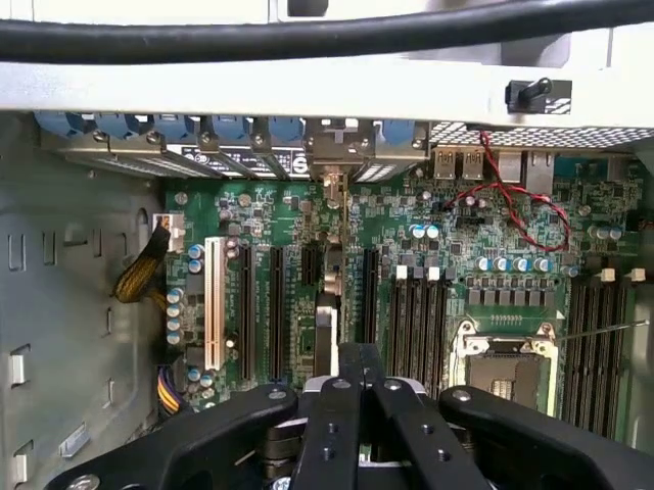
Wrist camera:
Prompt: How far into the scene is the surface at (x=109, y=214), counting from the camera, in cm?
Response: 21.0

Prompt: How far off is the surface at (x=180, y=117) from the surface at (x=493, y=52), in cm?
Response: 23.5

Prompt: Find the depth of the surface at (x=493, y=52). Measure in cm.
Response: 27.7

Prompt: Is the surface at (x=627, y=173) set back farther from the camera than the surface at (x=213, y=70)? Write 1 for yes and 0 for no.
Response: 1

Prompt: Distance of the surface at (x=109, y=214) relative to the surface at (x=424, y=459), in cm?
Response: 19.7

